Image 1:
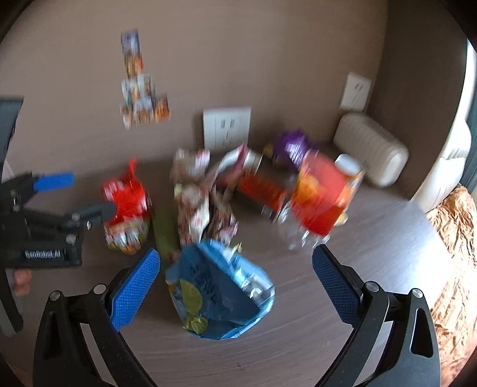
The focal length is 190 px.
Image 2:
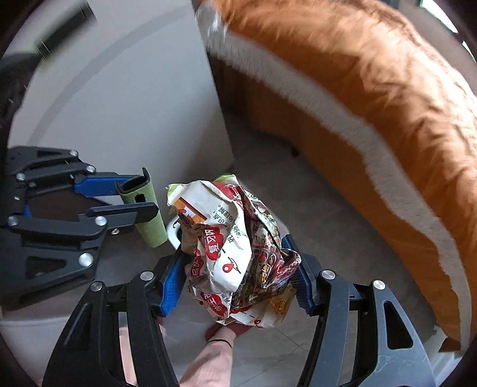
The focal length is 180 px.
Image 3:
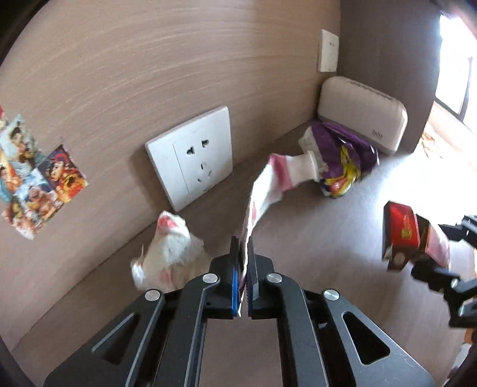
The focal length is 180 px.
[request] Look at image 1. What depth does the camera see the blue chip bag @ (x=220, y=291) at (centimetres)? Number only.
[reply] 12.3
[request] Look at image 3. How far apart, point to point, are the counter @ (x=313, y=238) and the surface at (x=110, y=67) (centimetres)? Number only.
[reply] 21.4
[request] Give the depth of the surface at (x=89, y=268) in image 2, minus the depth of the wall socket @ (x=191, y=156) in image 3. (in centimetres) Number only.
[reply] -9.6
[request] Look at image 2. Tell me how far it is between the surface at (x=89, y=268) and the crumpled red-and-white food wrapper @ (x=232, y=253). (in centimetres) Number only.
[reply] 7.3
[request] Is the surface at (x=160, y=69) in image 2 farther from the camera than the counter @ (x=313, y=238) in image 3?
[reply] Yes.
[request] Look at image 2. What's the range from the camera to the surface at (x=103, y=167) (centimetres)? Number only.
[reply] 25.7
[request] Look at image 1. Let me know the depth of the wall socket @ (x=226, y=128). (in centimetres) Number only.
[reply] 32.4
